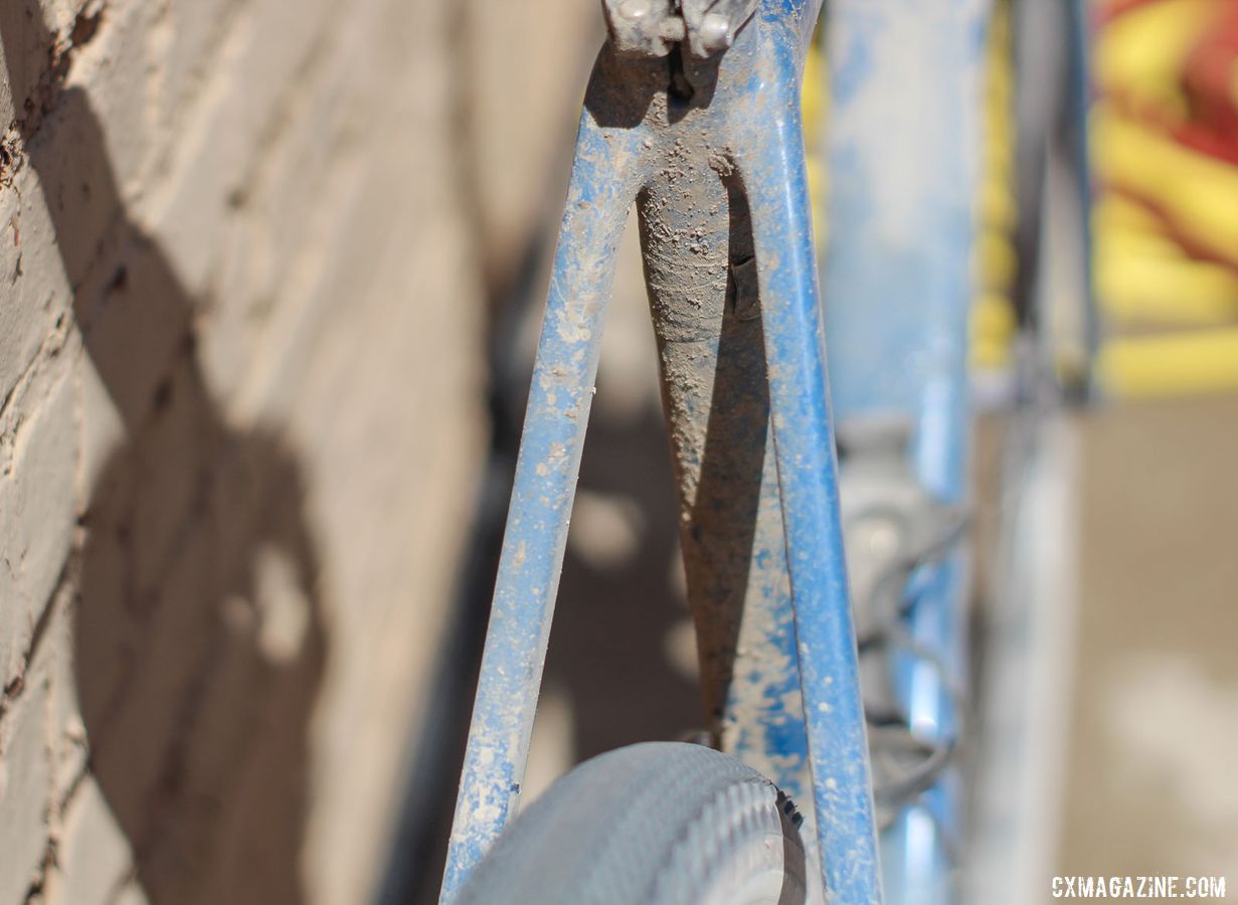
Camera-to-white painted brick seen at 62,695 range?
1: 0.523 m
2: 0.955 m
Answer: 1
